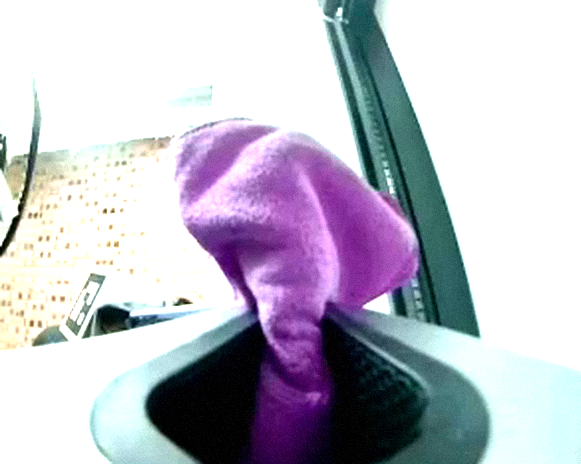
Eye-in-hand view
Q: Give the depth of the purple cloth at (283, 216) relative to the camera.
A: 98mm
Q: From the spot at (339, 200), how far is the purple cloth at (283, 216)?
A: 23mm
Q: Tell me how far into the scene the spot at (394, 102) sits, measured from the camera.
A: 466mm
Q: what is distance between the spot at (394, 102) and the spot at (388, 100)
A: 11mm
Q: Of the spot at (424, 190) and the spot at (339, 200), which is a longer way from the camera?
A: the spot at (424, 190)
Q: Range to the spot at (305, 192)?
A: 101mm
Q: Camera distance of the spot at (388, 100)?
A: 468mm
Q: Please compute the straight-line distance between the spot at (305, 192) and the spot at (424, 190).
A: 389mm
